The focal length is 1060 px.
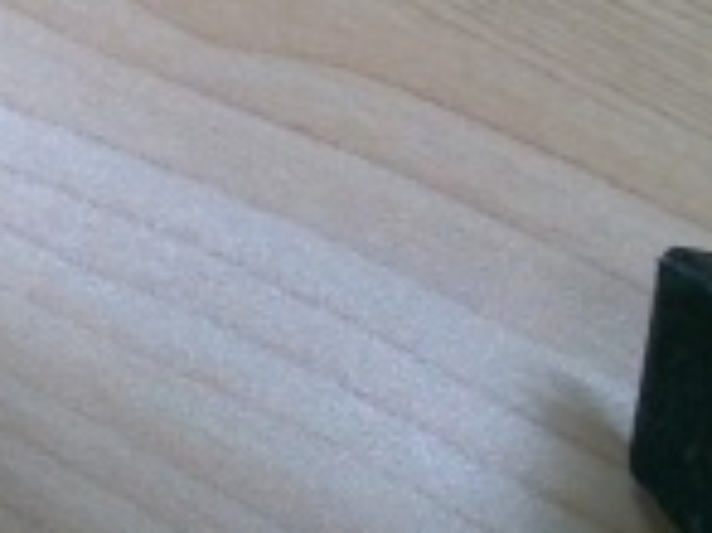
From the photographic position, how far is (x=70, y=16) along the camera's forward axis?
0.412 ft

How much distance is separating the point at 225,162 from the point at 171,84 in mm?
13

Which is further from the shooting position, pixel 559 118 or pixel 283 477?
pixel 559 118

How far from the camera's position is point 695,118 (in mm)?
133

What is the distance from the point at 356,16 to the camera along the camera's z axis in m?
0.13

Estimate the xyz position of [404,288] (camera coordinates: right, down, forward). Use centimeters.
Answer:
(0.5, 0.2, 11.6)

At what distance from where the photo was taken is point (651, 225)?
0.410 feet

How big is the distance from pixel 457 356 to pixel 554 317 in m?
0.01

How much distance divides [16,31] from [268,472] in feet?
0.20

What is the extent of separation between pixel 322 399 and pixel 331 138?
0.03m

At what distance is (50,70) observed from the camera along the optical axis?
0.12 meters

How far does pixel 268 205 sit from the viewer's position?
11.8cm

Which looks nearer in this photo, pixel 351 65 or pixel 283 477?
pixel 283 477

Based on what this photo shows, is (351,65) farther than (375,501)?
Yes

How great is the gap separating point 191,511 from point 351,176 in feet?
0.14

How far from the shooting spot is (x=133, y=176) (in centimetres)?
11.7

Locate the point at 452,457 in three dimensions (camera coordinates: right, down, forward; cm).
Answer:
(0.9, 1.9, 10.8)

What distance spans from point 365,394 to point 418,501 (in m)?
0.01

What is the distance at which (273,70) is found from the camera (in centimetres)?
12.6

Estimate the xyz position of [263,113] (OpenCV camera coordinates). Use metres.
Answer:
(-0.011, -0.018, 0.123)

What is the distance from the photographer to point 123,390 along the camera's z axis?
10.5cm
